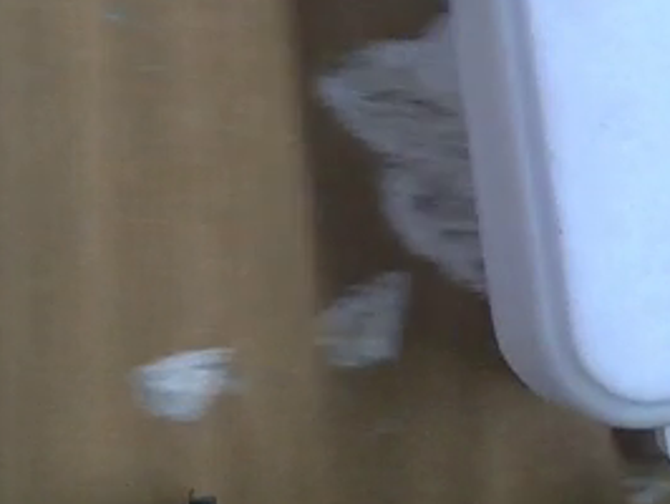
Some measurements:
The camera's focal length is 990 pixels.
Prompt: Tell me the distance from the camera to the spot at <421, 144>.
A: 10.2 centimeters
B: 14.9 centimeters
C: 21.7 centimeters
Response: A

Prompt: Which of the spot at <64, 86> and the spot at <600, 8> is at the greater distance from the camera?
A: the spot at <64, 86>
B: the spot at <600, 8>
Response: A

Prompt: Determine whether the spot at <585, 263> or the spot at <336, 205> is closer to the camera.
A: the spot at <336, 205>
B: the spot at <585, 263>
Response: B

Prompt: Give me the depth of the spot at <127, 296>.
A: 22.3 centimeters
B: 10.3 centimeters
Response: B

Prompt: How far is the spot at <185, 369> from me, looking through this camera?
A: 2.6 centimeters
B: 10.3 centimeters
C: 5.2 centimeters
Response: B

